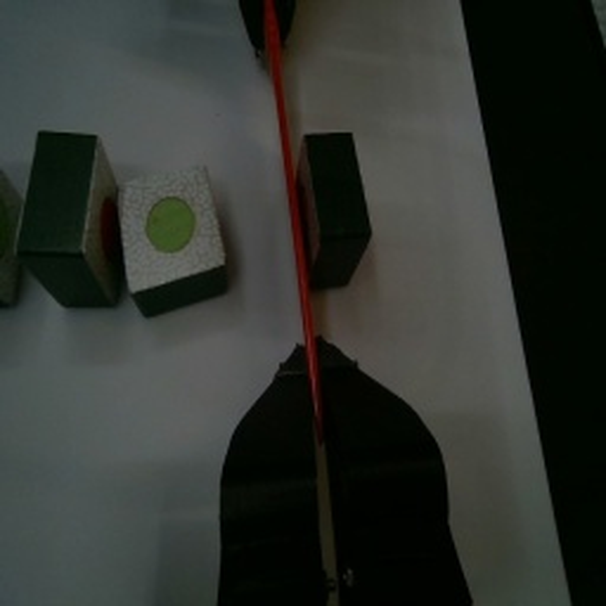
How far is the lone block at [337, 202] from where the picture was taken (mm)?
115 mm
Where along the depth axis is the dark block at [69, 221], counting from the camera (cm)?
10.3 cm
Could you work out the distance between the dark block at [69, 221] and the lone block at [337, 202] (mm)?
79 mm
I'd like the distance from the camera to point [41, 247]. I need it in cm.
10.0 cm
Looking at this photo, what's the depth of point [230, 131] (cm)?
15.1 cm
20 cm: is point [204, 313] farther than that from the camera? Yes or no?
no
